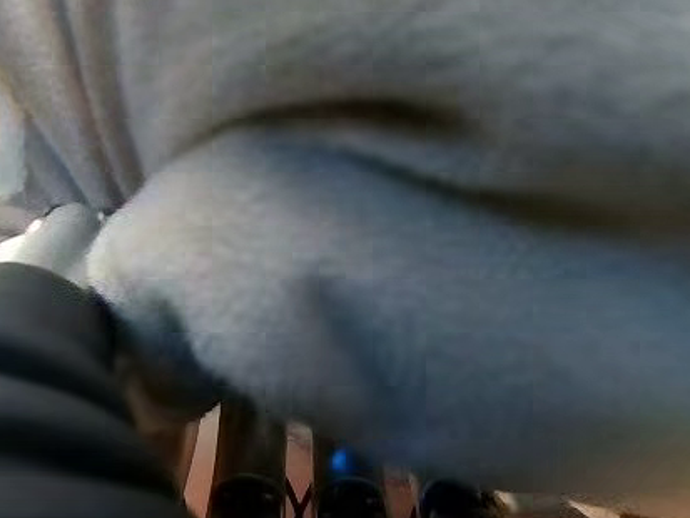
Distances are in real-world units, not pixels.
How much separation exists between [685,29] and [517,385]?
0.042 meters

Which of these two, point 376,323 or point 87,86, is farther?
point 87,86

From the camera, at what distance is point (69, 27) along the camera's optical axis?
0.298ft

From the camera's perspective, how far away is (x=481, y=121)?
0.064 metres

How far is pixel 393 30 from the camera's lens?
0.208 feet

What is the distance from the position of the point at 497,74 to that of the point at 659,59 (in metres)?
0.015

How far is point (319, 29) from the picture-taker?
66 millimetres

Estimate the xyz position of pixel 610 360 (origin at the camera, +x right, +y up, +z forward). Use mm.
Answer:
(31, -12, 67)

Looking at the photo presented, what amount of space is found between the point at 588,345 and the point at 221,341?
4.6cm

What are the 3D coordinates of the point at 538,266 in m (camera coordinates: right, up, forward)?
(0.023, -0.001, 0.068)

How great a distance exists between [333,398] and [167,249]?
0.102 feet

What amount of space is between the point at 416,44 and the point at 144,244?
0.147 feet

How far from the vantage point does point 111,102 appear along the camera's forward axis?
3.64 inches

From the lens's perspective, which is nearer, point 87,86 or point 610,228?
point 610,228

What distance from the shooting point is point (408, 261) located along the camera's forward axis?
67 millimetres

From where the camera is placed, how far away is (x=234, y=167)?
74 mm

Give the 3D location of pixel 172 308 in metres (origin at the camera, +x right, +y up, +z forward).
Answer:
(-0.024, -0.007, 0.071)

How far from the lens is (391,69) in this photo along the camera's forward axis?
6.5cm

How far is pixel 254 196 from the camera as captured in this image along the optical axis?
71 millimetres
